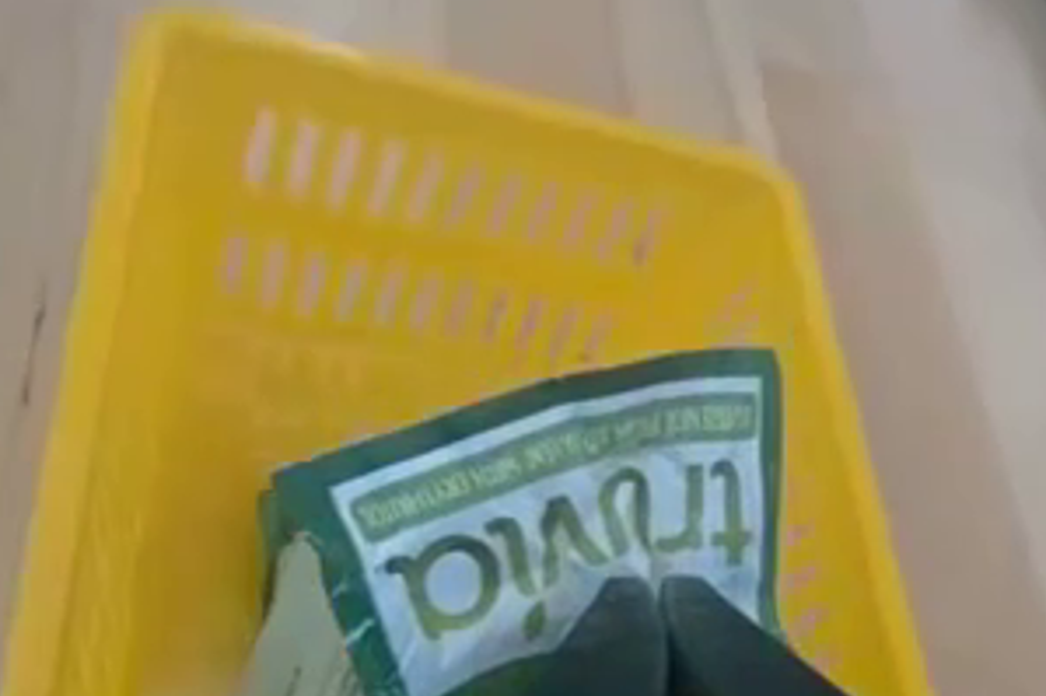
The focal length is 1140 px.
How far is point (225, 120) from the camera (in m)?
0.176
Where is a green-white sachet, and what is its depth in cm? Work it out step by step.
Location: (599, 477)
Opposite edges: (346, 640), (779, 461)
Size in the image = √((779 − 346)² + (640 − 461)²) = 469 px
True size ≈ 4.6 cm
Distance from the camera = focal length × true size / size in the image = 1140 × 4.6 / 469 = 11.2 cm
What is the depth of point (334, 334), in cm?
20.9
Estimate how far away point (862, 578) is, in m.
0.163
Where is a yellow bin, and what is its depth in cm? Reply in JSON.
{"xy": [400, 243], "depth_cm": 19.8}
